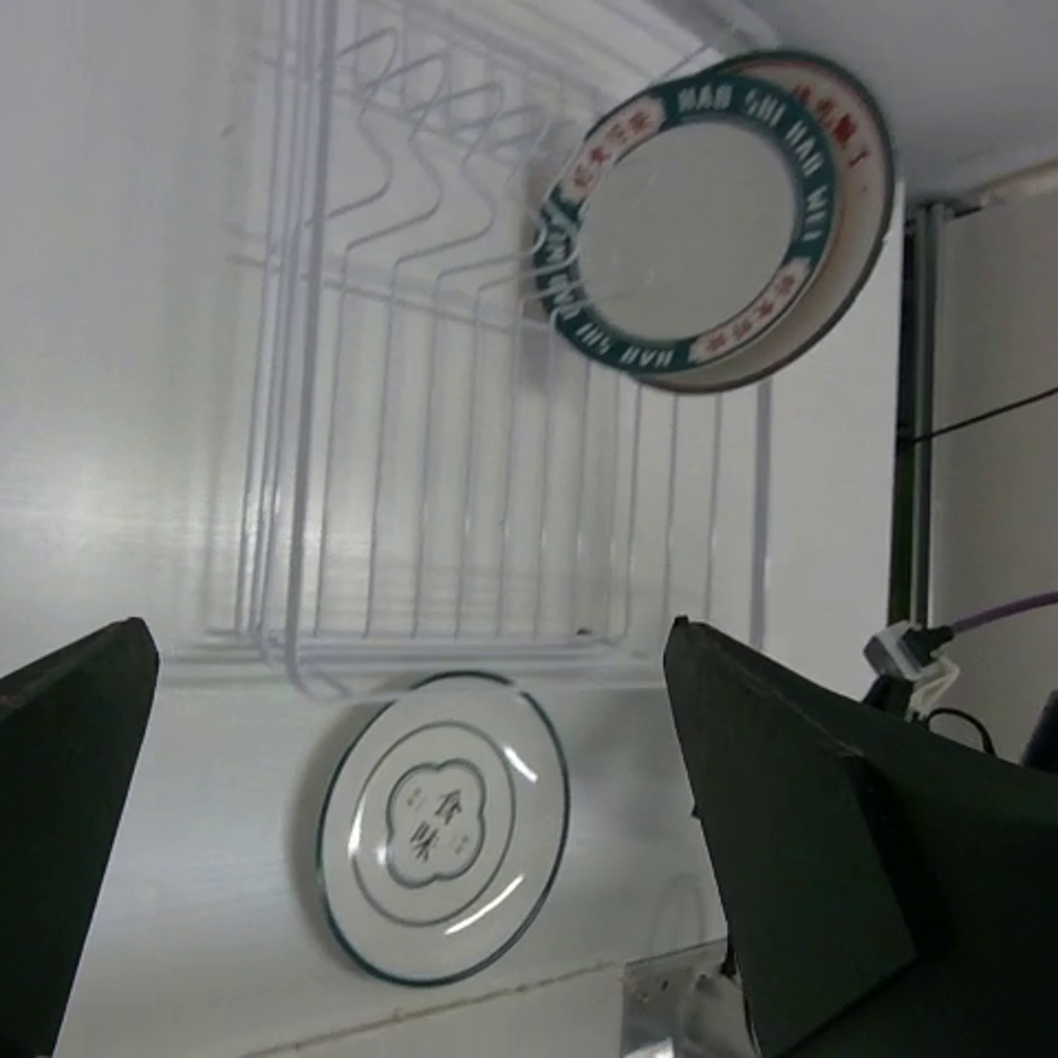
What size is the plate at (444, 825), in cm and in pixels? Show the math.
Physical size: about 18.0 cm
Edge pixels: (420, 986), (465, 674)
Size in the image = sqrt((465 - 420)^2 + (986 - 674)^2) = 315 px
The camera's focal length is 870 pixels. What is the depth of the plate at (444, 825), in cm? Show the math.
Distance = focal length * physical size / size in the image = 870 * 18.0 / 315 = 49.7 cm
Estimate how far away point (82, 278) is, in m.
0.397
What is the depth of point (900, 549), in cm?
100.2
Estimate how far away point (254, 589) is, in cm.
44.5
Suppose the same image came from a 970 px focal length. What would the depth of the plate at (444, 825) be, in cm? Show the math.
Distance = focal length * physical size / size in the image = 970 * 18.0 / 315 = 55.4 cm
